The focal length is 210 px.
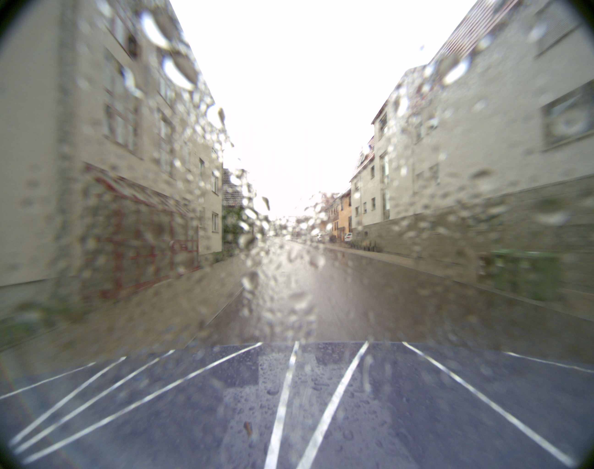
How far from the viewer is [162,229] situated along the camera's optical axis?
6.17 meters

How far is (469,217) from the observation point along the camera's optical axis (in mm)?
8497

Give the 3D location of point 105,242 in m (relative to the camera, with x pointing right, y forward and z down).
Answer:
(-4.00, 4.33, 0.13)

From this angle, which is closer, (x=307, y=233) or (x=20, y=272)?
(x=20, y=272)

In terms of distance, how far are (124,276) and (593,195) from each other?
36.5ft

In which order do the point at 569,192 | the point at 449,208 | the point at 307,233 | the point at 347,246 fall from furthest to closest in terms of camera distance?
the point at 307,233 > the point at 347,246 > the point at 449,208 > the point at 569,192

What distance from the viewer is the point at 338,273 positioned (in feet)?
28.4

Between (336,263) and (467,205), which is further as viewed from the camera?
(336,263)

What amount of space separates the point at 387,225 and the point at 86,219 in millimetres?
16126

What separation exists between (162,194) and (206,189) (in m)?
5.48

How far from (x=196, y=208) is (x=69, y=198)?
7045 millimetres

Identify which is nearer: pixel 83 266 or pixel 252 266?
pixel 83 266

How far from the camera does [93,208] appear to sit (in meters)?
4.36

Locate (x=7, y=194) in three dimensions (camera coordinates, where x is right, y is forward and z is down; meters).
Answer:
(-4.71, 3.38, -0.68)

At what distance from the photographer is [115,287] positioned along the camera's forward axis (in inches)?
170

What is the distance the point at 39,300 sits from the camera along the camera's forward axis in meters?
3.86

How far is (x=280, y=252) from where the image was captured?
1937 centimetres

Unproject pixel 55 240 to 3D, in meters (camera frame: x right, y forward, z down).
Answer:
(-4.64, 3.99, 0.07)

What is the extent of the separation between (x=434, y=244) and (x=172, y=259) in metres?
11.7

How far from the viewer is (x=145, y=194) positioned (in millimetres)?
6500

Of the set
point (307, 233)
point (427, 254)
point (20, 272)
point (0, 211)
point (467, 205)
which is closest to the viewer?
point (0, 211)

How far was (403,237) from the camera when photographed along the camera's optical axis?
13.6 metres

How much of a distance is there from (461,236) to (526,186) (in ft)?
9.75
